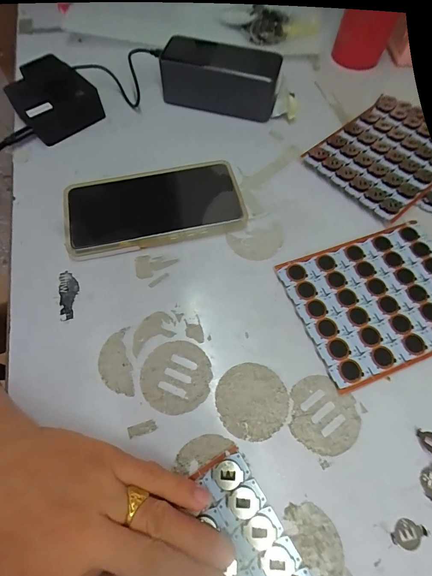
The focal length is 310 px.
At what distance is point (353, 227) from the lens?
0.305 m

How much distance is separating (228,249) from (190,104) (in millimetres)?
209

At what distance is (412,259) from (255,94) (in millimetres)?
249

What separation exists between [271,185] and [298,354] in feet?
0.593

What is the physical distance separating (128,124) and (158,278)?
217 mm

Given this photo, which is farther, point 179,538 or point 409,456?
point 409,456

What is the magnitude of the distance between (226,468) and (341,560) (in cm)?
8.8

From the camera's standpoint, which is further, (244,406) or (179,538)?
(244,406)

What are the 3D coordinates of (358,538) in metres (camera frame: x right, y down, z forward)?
(0.092, 0.161, 0.201)

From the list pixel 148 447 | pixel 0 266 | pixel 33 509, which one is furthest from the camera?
pixel 0 266

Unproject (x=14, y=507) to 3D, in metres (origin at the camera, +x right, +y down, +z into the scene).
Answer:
(-0.103, 0.112, 0.160)

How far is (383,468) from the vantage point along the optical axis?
0.219m

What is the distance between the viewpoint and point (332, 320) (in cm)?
26.0

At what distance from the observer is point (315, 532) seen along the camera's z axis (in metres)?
0.201

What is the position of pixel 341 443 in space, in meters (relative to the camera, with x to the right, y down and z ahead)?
(0.090, 0.112, 0.225)

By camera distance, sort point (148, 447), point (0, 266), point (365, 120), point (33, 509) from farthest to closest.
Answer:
point (0, 266)
point (365, 120)
point (148, 447)
point (33, 509)

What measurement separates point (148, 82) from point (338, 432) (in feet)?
1.459

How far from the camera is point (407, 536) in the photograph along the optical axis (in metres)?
0.202

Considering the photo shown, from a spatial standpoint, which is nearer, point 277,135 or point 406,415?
point 406,415

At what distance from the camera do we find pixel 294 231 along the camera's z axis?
30.2 centimetres

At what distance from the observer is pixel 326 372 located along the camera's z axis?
0.806 ft

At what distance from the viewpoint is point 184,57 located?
36.9cm

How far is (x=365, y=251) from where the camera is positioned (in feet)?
0.957
